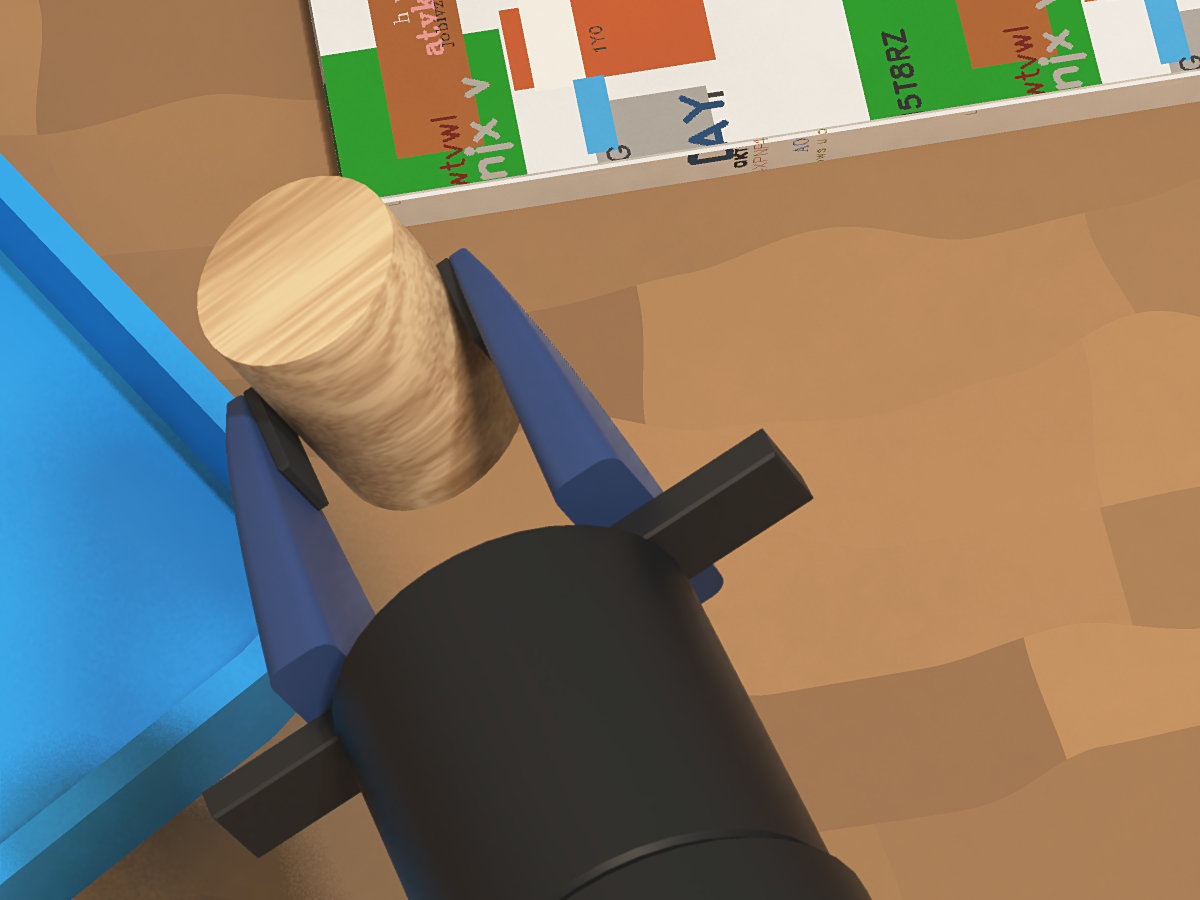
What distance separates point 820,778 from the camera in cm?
106.3

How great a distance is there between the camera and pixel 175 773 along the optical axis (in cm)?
104.1

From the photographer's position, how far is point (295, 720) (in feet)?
3.503

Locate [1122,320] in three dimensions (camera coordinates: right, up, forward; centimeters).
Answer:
(11.4, 2.8, 111.0)

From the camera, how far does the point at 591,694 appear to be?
728mm

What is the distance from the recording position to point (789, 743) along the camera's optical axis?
1066mm

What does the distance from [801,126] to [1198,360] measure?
0.329ft

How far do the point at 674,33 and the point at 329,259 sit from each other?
0.338m

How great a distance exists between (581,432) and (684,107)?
0.363 metres

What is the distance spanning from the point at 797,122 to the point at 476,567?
0.385 metres

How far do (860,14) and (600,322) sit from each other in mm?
91

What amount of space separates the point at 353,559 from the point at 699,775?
371mm

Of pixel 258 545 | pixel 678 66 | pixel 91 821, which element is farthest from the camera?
pixel 678 66

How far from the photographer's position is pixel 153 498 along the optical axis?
1.087m

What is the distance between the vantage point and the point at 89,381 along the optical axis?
3.605 ft

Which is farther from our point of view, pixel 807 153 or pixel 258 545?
pixel 807 153

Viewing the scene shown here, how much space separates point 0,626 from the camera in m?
1.074

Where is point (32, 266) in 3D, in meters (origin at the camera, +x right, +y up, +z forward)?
(-0.122, 0.040, 1.100)

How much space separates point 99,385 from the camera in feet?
3.604

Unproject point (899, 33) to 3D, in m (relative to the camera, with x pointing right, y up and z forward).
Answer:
(0.066, 0.092, 1.126)

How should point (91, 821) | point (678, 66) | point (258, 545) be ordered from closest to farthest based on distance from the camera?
1. point (258, 545)
2. point (91, 821)
3. point (678, 66)

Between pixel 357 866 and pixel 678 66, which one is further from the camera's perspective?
pixel 678 66
